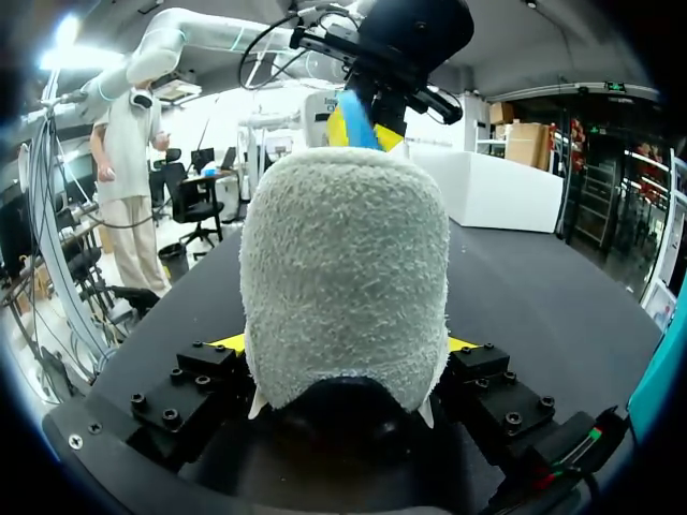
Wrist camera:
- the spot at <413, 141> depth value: 368.8 centimeters
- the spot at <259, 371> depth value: 5.8 centimeters
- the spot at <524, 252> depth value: 28.7 centimeters
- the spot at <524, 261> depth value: 26.1 centimeters
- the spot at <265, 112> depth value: 156.5 centimeters
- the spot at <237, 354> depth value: 7.6 centimeters
